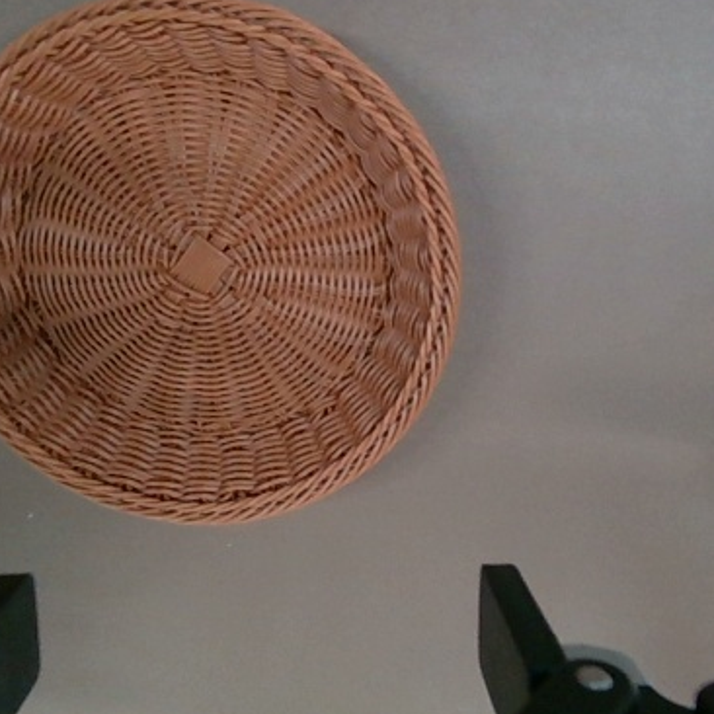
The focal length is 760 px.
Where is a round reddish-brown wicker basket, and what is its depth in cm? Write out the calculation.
Position in the image: (190, 246)
Endpoints: (6, 439), (371, 73)
Size in the image = sqrt((371 - 6)^2 + (439 - 73)^2) = 517 px
Actual size ≈ 28.9 cm
Distance = focal length * actual size / size in the image = 760 * 28.9 / 517 = 42.5 cm
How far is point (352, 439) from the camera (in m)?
0.44
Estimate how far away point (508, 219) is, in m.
0.46
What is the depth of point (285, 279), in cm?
44.8
